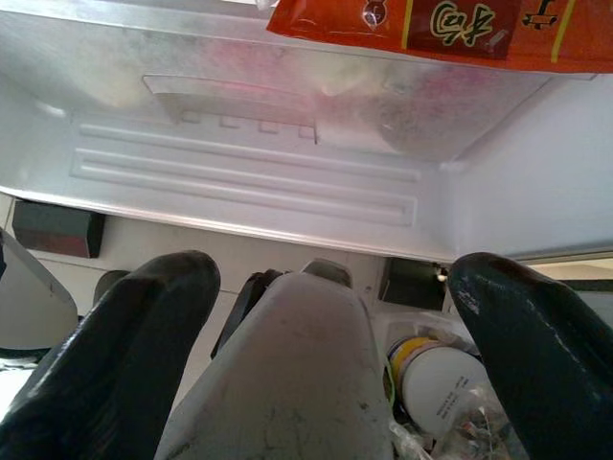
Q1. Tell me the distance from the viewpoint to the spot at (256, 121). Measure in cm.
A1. It's 46.7 cm away.

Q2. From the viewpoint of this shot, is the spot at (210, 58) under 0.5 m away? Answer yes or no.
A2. yes

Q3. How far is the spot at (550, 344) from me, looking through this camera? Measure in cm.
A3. I'd say 6.8 cm.

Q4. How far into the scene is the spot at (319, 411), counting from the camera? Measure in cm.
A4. I'd estimate 10.6 cm.

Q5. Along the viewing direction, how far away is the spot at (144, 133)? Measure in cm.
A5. Approximately 49.5 cm.

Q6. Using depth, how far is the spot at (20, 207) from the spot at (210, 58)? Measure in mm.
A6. About 420 mm.

